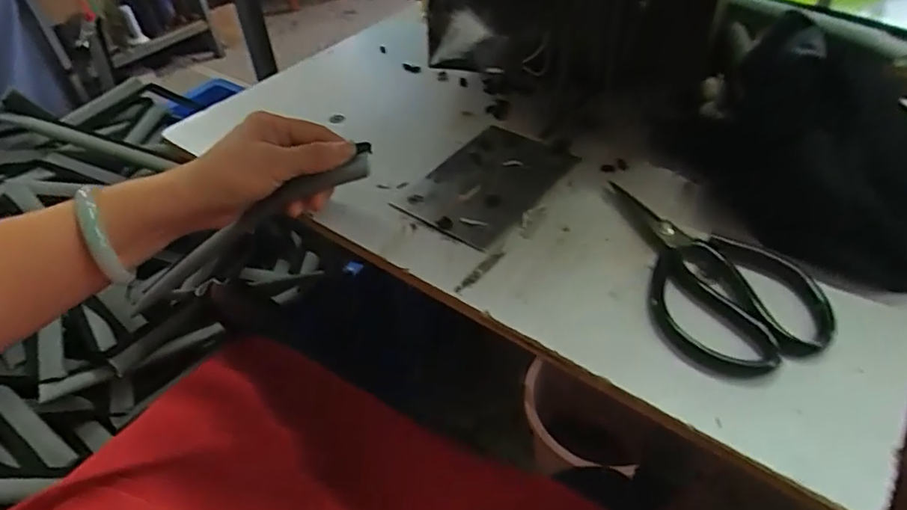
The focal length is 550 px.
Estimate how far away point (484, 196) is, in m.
0.458
